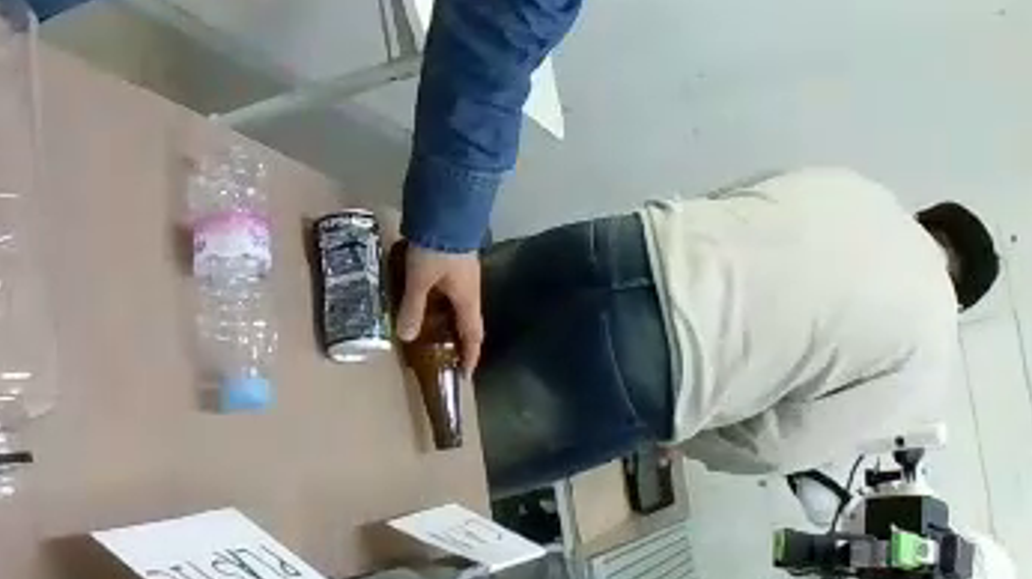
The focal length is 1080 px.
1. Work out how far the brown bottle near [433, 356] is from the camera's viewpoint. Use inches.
That's 36.5 in.
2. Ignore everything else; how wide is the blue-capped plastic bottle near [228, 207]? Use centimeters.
4.8 cm
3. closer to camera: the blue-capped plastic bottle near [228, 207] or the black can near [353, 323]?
It looks like the blue-capped plastic bottle is nearer.
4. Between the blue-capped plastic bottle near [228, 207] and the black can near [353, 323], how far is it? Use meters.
Around 0.168 m, point to point.
